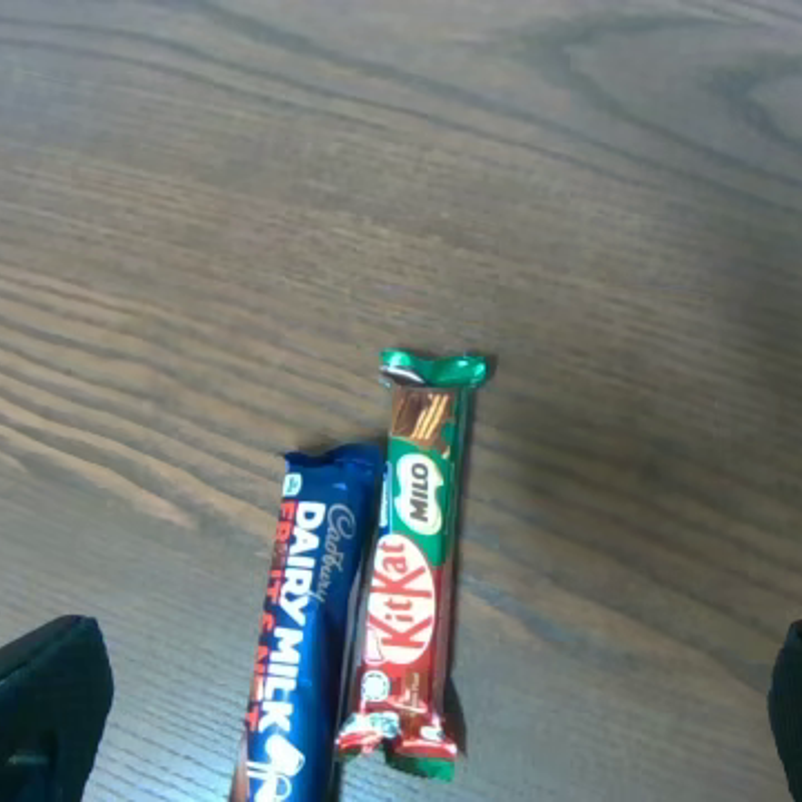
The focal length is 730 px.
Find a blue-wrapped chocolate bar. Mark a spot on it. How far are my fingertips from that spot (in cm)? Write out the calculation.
Where the fingertips would meet: at (425, 659), depth: about 9.5 cm
Blue-wrapped chocolate bar: at (330, 480), depth: about 25.1 cm
Forward = object depth - fingertip depth = 25.1 - 9.5 = 15.6 cm
Right of the fingertips: about -3.4 cm
Down from the fingertips: about -0.7 cm
Distance = sqrt(forward^2 + right^2 + down^2) = sqrt(15.6^2 + (-3.4)^2 + (-0.7)^2) = 16.0 cm
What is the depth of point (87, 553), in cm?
27.1
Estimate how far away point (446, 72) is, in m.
0.332
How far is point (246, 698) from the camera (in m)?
0.249
